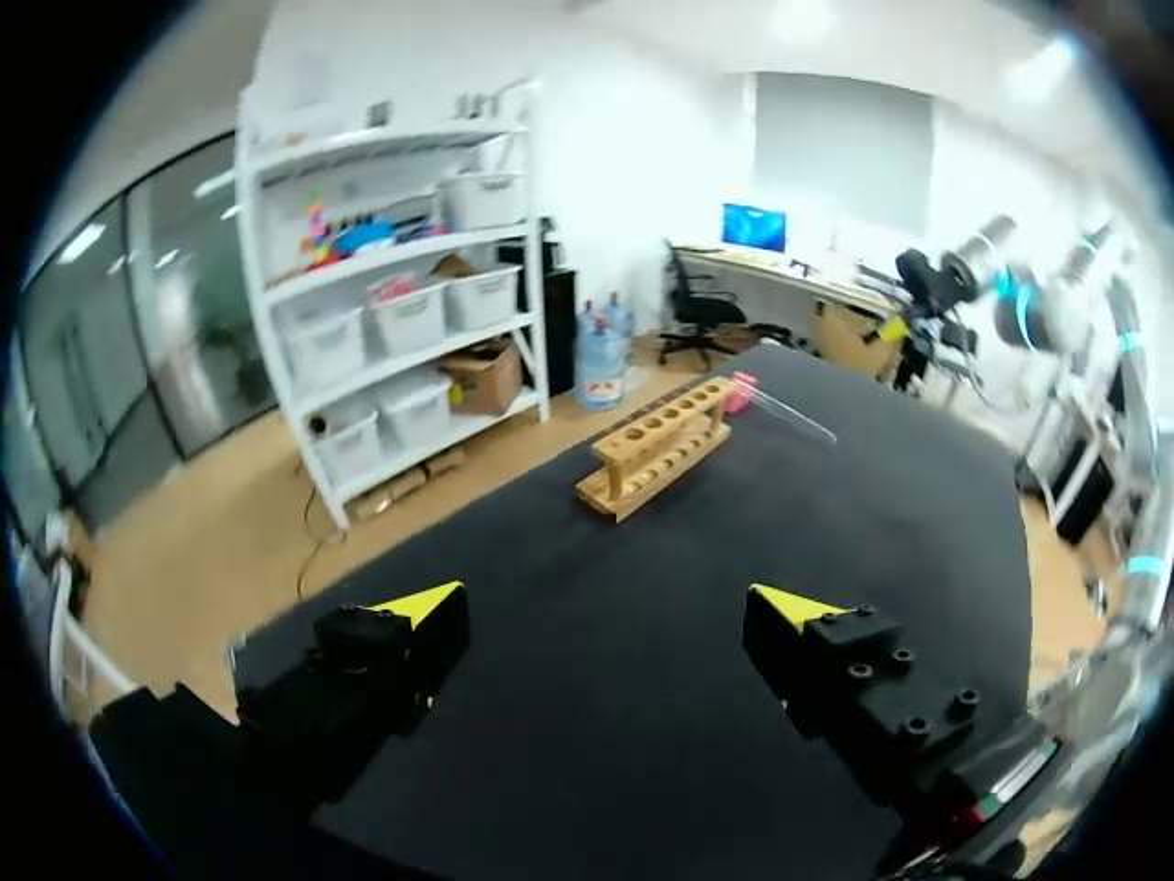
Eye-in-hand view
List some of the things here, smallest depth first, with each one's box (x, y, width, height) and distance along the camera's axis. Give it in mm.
wooden test tube rack: [576, 378, 160, 145], 469 mm
white plastic bin: [286, 307, 79, 80], 1038 mm
white metal shelf: [295, 312, 239, 105], 1067 mm
white metal shelf: [264, 224, 264, 81], 1071 mm
white plastic bin: [444, 173, 81, 58], 1194 mm
white plastic bin: [369, 281, 79, 73], 1270 mm
white plastic bin: [316, 411, 67, 75], 1299 mm
white plastic bin: [376, 367, 75, 83], 1434 mm
white plastic bin: [446, 266, 75, 64], 1436 mm
brown cardboard box: [438, 340, 83, 75], 1615 mm
white metal shelf: [338, 387, 203, 114], 1648 mm
brown cardboard box: [816, 305, 85, 75], 1654 mm
blue water jug: [576, 314, 51, 97], 1901 mm
blue water jug: [576, 299, 24, 41], 2093 mm
white desk: [677, 246, 224, 72], 2192 mm
black office chair: [659, 242, 88, 129], 2250 mm
blue water jug: [605, 292, 30, 48], 2356 mm
computer monitor: [723, 204, 64, 49], 2401 mm

